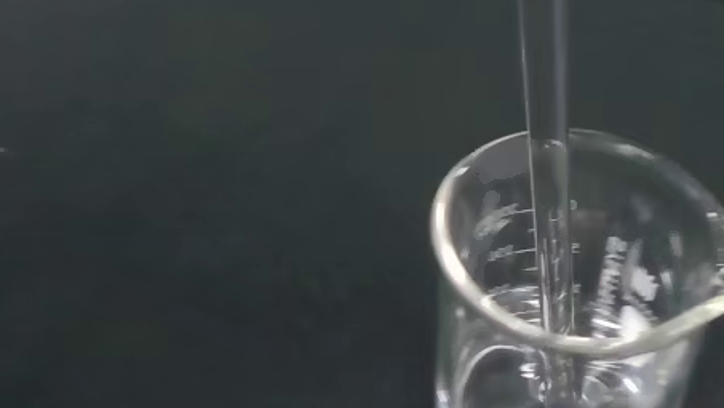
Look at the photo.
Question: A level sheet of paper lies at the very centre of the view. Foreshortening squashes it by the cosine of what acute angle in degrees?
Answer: 43

